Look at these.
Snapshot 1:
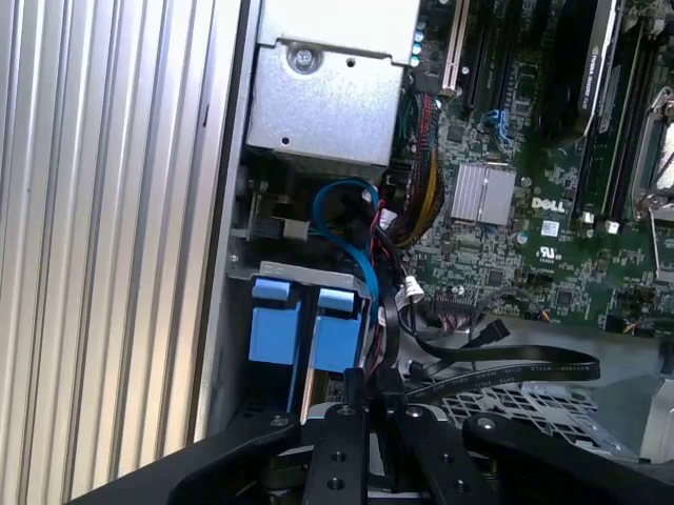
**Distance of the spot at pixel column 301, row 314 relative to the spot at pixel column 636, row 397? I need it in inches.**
9.1in

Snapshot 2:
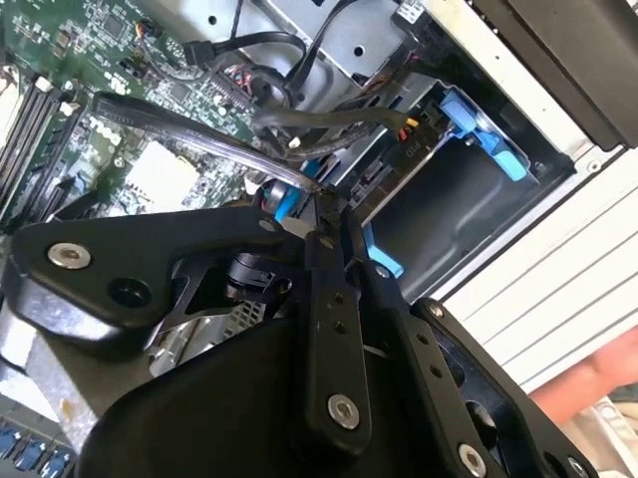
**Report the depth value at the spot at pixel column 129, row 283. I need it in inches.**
2.8in

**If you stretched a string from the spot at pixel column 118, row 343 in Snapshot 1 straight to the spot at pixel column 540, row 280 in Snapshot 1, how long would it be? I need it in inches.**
14.0in

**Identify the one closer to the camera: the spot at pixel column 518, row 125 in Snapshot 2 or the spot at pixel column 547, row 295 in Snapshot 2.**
the spot at pixel column 518, row 125 in Snapshot 2

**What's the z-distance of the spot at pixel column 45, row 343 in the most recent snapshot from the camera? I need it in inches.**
2.5in

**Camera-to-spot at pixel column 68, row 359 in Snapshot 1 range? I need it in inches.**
14.2in

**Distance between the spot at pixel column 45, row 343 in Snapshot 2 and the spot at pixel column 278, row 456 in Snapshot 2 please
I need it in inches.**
1.7in

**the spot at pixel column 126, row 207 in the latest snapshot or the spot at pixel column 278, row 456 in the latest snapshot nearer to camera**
the spot at pixel column 278, row 456 in the latest snapshot

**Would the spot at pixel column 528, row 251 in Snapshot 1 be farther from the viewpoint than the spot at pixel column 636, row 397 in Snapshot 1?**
yes

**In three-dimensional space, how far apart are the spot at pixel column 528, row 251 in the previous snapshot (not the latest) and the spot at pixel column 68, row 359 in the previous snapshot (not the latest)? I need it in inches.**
15.7in

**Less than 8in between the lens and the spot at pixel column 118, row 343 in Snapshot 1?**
no

